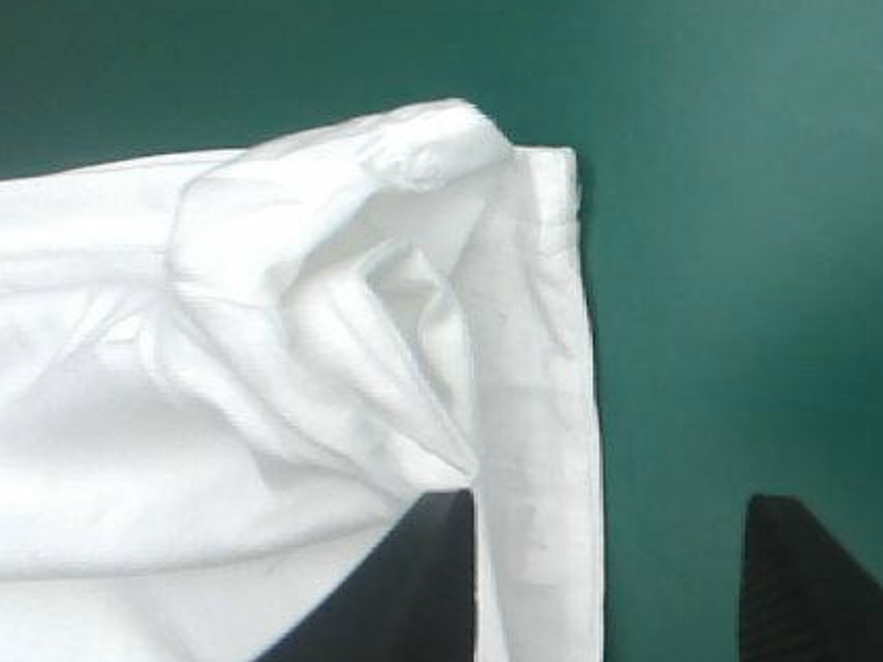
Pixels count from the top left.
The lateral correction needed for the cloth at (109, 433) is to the left.
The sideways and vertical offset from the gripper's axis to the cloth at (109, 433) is 12.4 cm to the left and 5.1 cm down.
